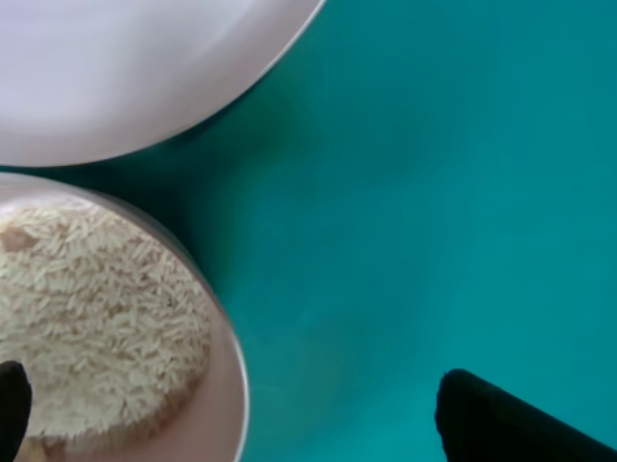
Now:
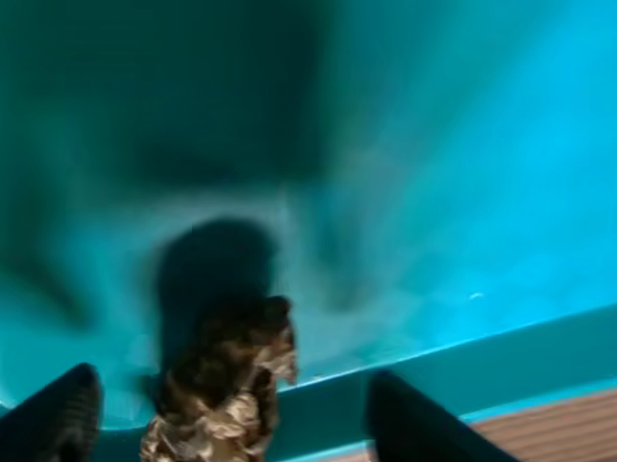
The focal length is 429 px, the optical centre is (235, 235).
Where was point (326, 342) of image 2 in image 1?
out of view
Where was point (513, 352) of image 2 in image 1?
out of view
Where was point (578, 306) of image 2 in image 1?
out of view
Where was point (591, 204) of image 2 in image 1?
out of view
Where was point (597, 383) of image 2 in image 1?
out of view
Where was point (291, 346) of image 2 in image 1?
out of view
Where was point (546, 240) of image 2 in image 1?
out of view
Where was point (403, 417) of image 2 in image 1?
on the gripper
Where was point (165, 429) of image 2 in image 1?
out of view
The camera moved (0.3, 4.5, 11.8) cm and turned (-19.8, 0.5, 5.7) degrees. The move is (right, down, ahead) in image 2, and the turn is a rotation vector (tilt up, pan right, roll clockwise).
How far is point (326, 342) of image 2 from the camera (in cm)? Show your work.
Match in image 1: out of view, so can't triangulate
Estimated depth ~ 11.3 cm
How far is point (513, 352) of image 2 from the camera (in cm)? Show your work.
Match in image 1: out of view, so can't triangulate
Estimated depth ~ 11.7 cm
